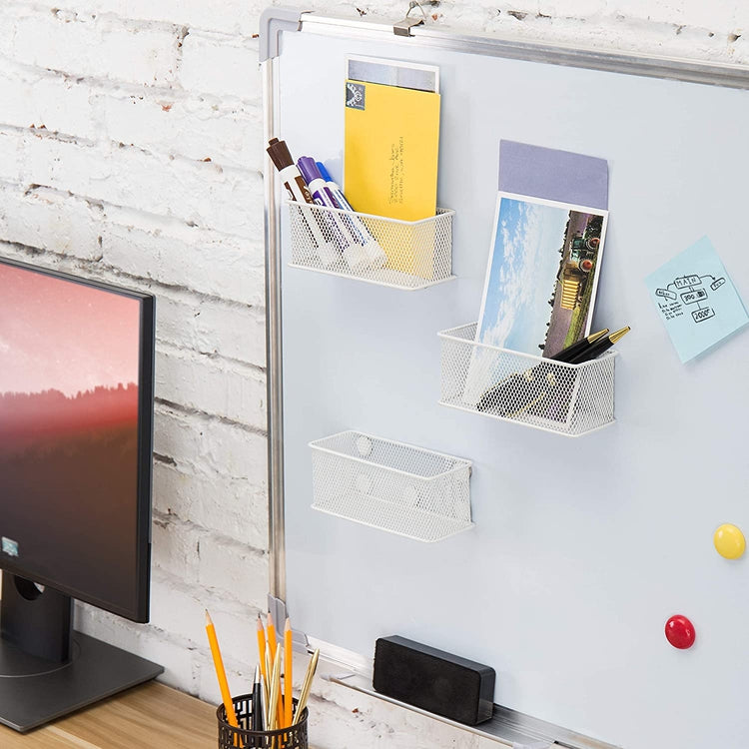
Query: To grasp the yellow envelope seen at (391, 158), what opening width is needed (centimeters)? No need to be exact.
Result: 9
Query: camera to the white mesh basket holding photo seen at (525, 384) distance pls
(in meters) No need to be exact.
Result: 1.63
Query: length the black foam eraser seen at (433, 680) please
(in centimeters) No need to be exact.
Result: 12
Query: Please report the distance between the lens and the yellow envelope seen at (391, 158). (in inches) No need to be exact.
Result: 68
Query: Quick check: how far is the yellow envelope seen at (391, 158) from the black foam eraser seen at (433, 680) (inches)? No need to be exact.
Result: 19
